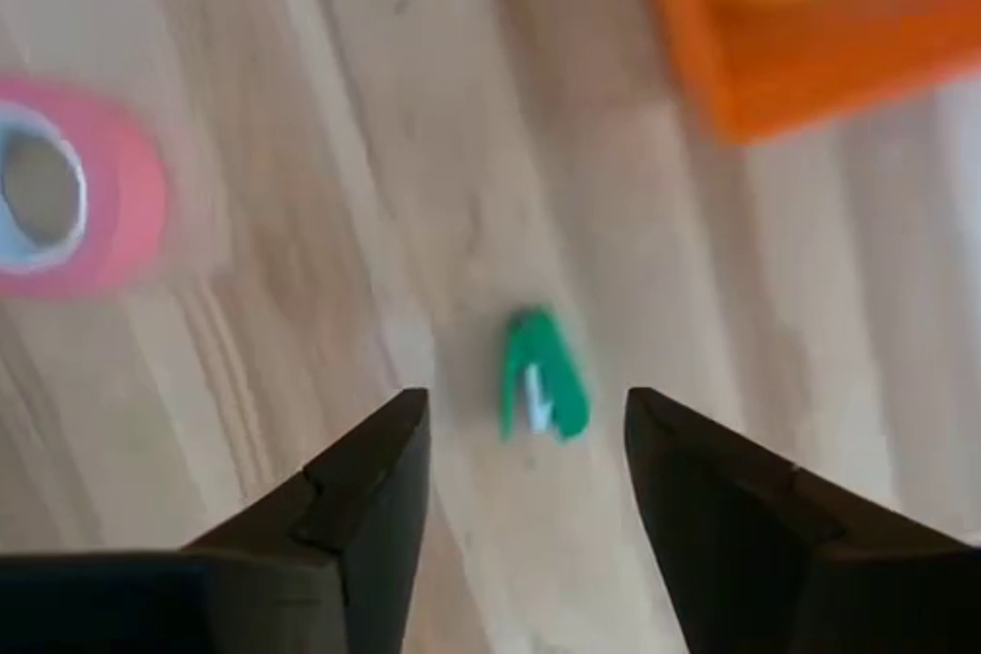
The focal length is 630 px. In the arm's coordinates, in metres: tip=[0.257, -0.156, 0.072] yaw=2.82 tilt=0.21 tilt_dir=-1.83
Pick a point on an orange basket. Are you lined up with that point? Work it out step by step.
Orange basket: at (787, 63)
Spot straight below the gripper: (516, 322)
Offset right in the image ≈ 0.057 m
Offset up in the image ≈ 0.067 m
Image right, in the arm's axes = (cos(yaw), sin(yaw)) = (cos(2.82), sin(2.82)) = (-0.949, 0.316)
Image up, in the arm's axes = (-sin(yaw), cos(yaw)) = (-0.316, -0.949)
Move = offset right × image right + offset up × image up = 0.057 × (-0.949, 0.316) + 0.067 × (-0.316, -0.949) = (-0.075, -0.046) m
Goal = tip + move = (0.257, -0.156) + (-0.075, -0.046) = (0.182, -0.202) m
Distance to move = √((-0.075)² + (-0.046)²) = 0.088 m
Lined up (within 0.02 m)? 0.088 ≥ 0.02, so no
